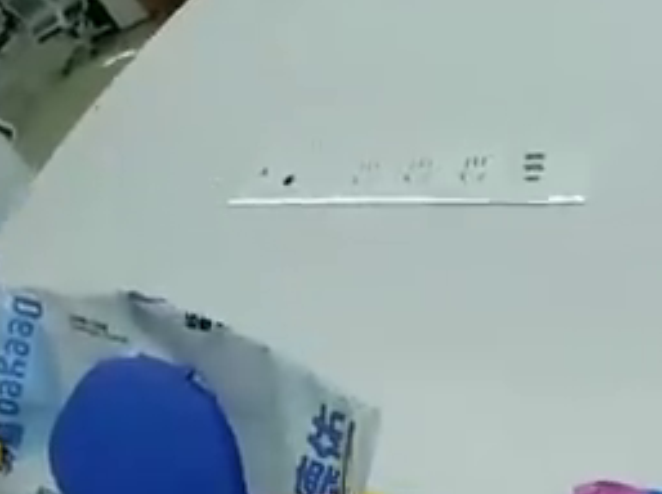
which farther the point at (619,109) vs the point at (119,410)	the point at (619,109)
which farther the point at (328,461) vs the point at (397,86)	the point at (397,86)
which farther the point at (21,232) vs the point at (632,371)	the point at (21,232)
